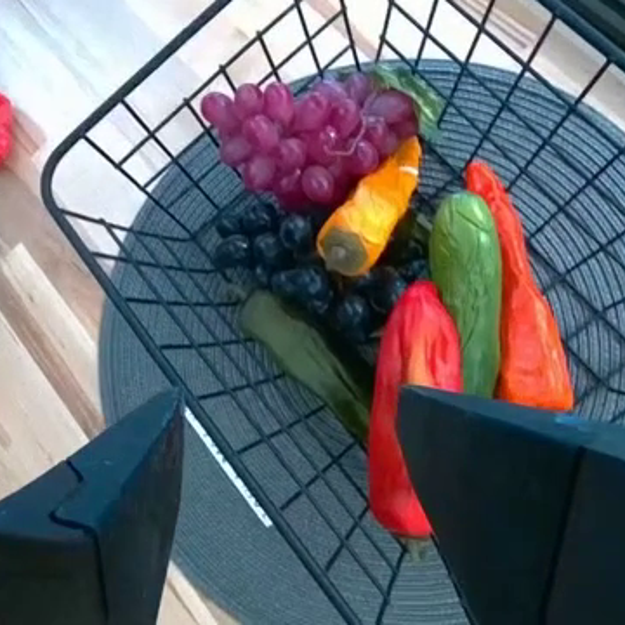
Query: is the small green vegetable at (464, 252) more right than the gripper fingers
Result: yes
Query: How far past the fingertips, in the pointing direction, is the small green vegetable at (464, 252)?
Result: approx. 177 mm
